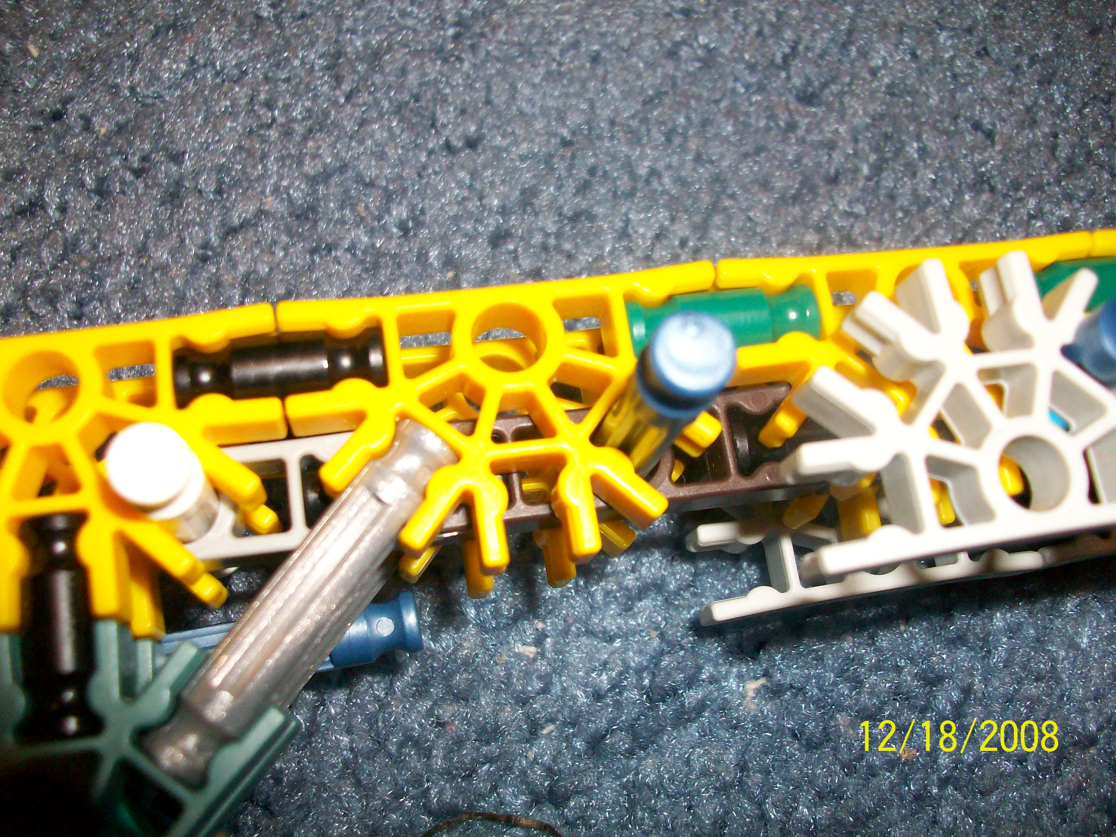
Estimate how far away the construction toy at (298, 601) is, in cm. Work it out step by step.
Endpoints: (438, 437), (171, 776)
True size ≈ 3.5 cm
Size in pixels = sqrt((438 - 171)^2 + (776 - 437)^2) = 432 px
Focal length ≈ 1100 px
Depth = focal length * true size / size in pixels = 1100 * 3.5 / 432 = 8.9 cm
